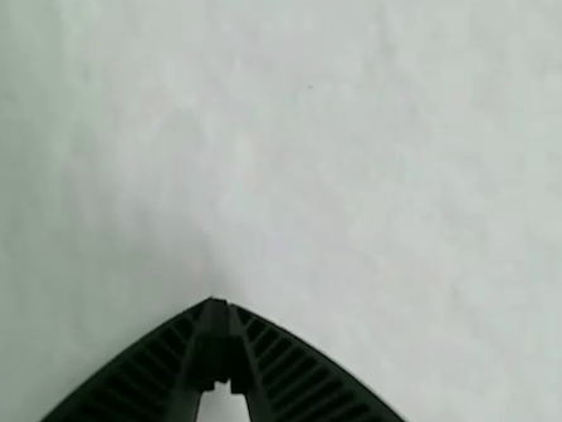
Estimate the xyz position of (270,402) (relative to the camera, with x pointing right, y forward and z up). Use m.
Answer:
(-0.002, 0.097, -0.033)

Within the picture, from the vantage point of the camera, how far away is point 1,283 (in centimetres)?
14.1

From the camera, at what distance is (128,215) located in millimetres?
140

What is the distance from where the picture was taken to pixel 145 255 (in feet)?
0.462

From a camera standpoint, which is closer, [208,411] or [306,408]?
[306,408]

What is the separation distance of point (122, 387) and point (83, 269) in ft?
0.170

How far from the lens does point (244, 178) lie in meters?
0.140

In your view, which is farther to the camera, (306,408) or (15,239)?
(15,239)

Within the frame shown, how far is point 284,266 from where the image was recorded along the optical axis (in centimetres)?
14.1

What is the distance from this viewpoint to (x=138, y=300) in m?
0.141

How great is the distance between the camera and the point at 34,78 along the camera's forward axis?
0.138 meters

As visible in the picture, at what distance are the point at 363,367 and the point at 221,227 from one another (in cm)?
4.9

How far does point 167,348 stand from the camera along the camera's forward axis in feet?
0.357

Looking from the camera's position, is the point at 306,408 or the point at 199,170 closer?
the point at 306,408

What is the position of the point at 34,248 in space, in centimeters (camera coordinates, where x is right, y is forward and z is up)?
(-6.2, 14.1, -0.9)

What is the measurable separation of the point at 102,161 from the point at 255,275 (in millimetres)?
47

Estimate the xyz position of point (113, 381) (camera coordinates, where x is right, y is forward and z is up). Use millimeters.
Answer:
(-29, 98, -30)

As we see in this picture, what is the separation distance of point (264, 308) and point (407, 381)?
0.040 metres

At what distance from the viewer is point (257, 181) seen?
0.459 feet

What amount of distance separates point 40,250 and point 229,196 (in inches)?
1.95
